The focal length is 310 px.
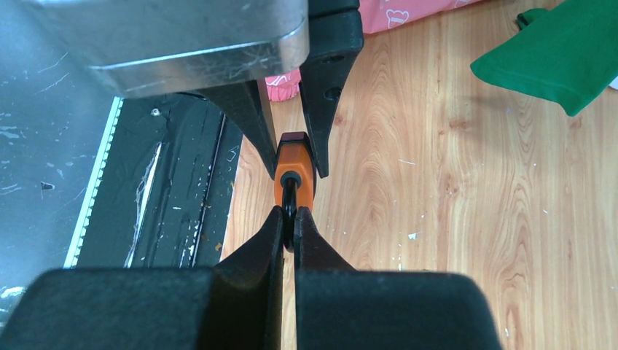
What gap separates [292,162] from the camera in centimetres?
15.9

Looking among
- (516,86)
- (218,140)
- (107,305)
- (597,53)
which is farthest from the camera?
(218,140)

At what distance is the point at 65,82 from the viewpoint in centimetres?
36.9

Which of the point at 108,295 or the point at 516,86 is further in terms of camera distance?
the point at 516,86

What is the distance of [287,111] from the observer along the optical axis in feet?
1.309

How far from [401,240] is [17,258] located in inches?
16.68

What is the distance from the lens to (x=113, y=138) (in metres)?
0.362

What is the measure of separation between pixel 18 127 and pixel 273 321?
438 millimetres

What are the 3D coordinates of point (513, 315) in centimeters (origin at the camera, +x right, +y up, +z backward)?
(25.5, -17.5, -38.2)

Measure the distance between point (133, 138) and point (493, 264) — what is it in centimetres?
46.6

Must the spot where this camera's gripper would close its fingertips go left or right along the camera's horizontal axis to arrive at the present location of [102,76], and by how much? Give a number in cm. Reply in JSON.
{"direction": "left", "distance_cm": 2.8}

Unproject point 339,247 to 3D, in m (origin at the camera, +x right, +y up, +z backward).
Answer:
(0.039, -0.088, -0.373)

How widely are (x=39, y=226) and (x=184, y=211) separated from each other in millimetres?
150

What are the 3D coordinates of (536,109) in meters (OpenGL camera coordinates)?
(0.330, 0.091, -0.446)

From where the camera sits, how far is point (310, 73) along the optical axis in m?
0.117

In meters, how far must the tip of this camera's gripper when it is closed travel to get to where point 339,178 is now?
0.246

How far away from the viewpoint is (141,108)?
0.372m

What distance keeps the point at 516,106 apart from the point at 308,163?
412 mm

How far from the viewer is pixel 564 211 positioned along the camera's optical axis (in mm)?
418

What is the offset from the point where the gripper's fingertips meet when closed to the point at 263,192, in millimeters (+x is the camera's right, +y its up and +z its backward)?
(-45, -4, -226)

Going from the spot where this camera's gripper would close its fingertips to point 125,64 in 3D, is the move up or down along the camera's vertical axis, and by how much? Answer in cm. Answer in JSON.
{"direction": "up", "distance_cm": 3.7}

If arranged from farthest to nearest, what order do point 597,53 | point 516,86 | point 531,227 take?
point 531,227 → point 516,86 → point 597,53

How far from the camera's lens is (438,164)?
0.410 metres

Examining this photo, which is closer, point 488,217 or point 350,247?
point 350,247

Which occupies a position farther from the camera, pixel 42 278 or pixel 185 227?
pixel 185 227

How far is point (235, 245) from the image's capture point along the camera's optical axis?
0.359 meters

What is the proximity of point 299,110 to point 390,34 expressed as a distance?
17.7cm
